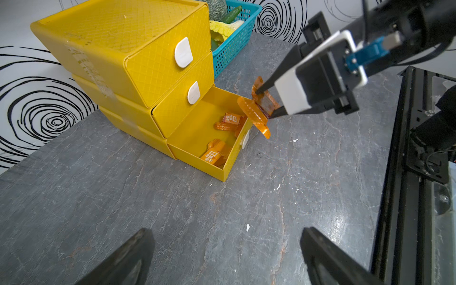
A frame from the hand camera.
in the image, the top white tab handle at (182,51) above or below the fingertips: above
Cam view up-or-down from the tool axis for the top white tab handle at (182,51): up
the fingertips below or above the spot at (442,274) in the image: above
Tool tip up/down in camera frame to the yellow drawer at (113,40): up
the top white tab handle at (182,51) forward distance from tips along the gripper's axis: 22.0 centimeters
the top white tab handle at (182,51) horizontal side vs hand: left
